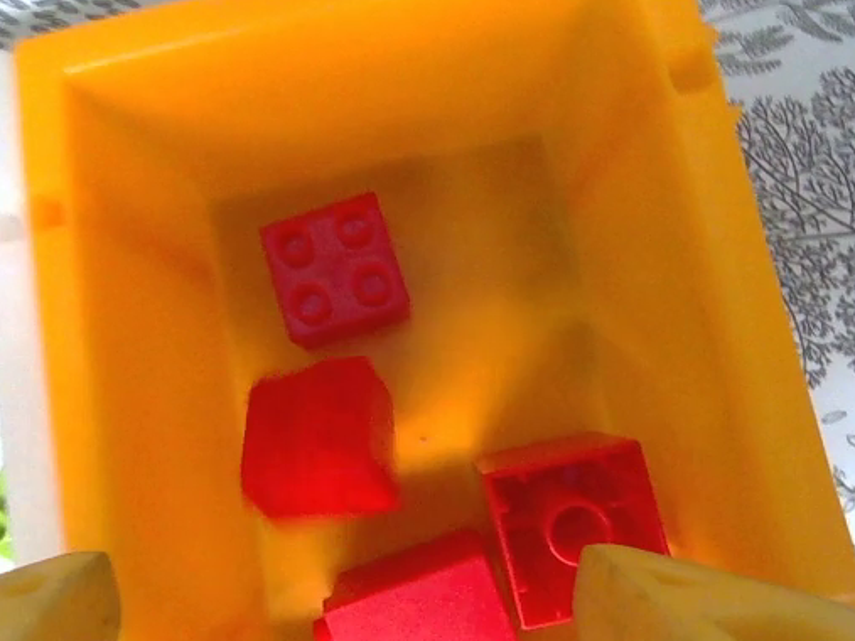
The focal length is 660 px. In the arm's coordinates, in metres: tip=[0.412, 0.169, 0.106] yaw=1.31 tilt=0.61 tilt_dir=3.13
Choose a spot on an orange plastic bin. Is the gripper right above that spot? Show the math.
Orange plastic bin: at (132, 279)
Going straight down, the gripper lands at: (396, 507)
Error right in the image ≈ -0.047 m
Error up in the image ≈ 0.052 m
Image right, in the arm's axes = (cos(yaw), sin(yaw)) = (cos(1.31), sin(1.31)) = (0.258, 0.966)
Image up, in the arm's axes = (-sin(yaw), cos(yaw)) = (-0.966, 0.258)
Move = error right × image right + error up × image up = -0.047 × (0.258, 0.966) + 0.052 × (-0.966, 0.258) = (-0.062, -0.032) m
New position = tip + move = (0.412, 0.169) + (-0.062, -0.032) = (0.350, 0.137) m
Distance to move = √((-0.062)² + (-0.032)²) = 0.070 m
Lined up (within 0.02 m)? 0.070 ≥ 0.02, so no
